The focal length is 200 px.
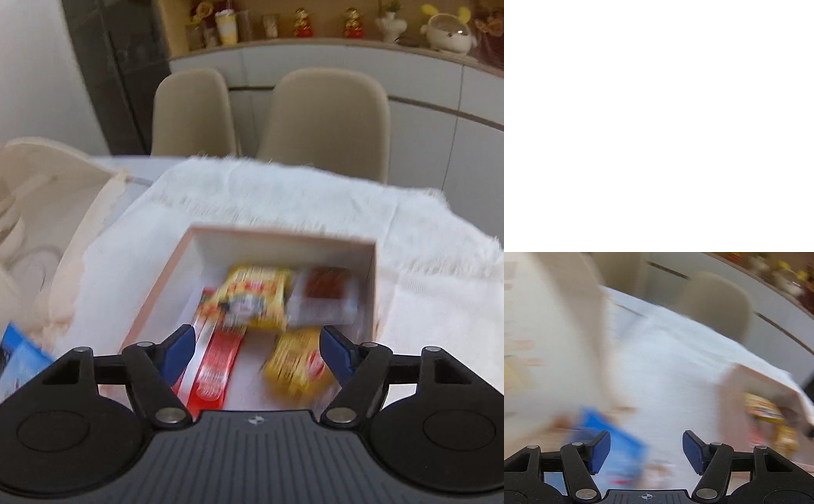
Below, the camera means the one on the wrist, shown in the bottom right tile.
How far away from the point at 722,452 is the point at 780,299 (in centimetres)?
127.5

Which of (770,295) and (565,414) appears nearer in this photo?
(565,414)

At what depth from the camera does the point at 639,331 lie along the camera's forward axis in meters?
0.45

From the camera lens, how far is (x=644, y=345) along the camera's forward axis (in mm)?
422

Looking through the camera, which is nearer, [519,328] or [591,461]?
[591,461]

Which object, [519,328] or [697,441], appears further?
[519,328]

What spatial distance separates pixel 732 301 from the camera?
0.90 m

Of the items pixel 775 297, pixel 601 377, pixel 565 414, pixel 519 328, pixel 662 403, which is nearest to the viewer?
pixel 519 328

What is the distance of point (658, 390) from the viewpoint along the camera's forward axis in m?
0.35

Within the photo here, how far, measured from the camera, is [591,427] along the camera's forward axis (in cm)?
21.2

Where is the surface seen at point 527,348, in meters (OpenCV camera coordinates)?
(-0.142, -0.034, 0.189)

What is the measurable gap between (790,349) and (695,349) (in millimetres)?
1042

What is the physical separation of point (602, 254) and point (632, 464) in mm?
1204

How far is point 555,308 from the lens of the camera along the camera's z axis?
200mm

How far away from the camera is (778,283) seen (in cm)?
108.8

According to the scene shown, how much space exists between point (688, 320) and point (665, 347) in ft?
0.64

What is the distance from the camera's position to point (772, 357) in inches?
48.30

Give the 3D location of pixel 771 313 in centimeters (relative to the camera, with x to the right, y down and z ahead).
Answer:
(69.5, -40.0, 108.5)

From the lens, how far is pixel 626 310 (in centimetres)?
52.8

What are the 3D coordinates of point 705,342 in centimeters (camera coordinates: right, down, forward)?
(12.2, -9.1, 52.0)

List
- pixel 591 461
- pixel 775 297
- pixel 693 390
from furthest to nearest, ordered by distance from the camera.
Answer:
pixel 775 297 → pixel 693 390 → pixel 591 461

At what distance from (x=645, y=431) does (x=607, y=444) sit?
0.573 feet

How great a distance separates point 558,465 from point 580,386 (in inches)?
7.07
